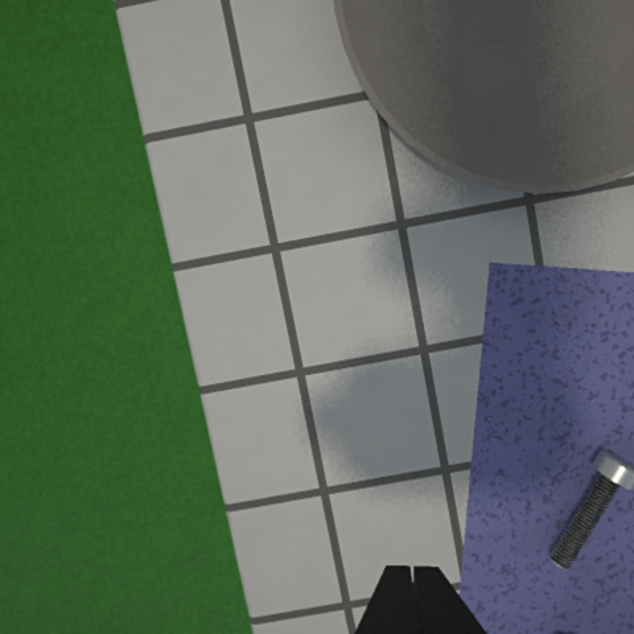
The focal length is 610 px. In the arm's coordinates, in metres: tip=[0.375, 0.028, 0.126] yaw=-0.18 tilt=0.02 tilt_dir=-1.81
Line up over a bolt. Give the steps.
Bolt: at (595, 506)
Going straight down, the gripper lands at: (389, 399)
Offset right in the picture ≈ 0.089 m
Offset up in the picture ≈ -0.041 m
Picture right, in the arm's axes = (cos(yaw), sin(yaw)) = (cos(-0.18), sin(-0.18)) = (0.984, -0.179)
Picture up, in the arm's axes = (-sin(yaw), cos(yaw)) = (0.179, 0.984)
Move = offset right × picture right + offset up × picture up = 0.089 × (0.984, -0.179) + (-0.041) × (0.179, 0.984) = (0.080, -0.056) m
Target = tip + move = (0.375, 0.028) + (0.080, -0.056) = (0.455, -0.028) m
Distance to move = √(0.080² + (-0.056)²) = 0.098 m
Lined up already (within 0.02 m)? 0.098 ≥ 0.02, so no
